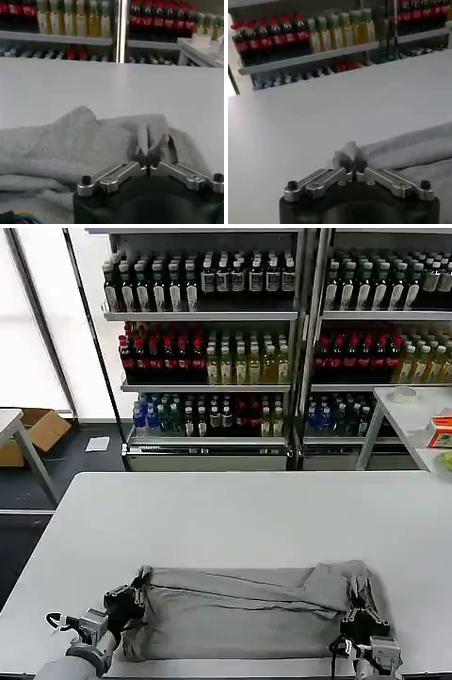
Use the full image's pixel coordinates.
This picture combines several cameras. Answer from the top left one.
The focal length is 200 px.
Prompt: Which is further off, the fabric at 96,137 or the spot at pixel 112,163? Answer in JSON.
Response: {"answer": "fabric at 96,137"}

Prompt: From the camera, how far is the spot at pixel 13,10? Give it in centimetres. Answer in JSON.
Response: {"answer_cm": 121.6}

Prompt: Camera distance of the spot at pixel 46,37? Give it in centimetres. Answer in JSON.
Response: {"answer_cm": 125.9}

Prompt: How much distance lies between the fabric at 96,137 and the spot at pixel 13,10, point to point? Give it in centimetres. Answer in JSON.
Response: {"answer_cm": 122.8}

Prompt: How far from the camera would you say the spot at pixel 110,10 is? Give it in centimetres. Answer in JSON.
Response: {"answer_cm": 123.8}

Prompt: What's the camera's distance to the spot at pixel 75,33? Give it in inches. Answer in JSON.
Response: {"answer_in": 50.4}

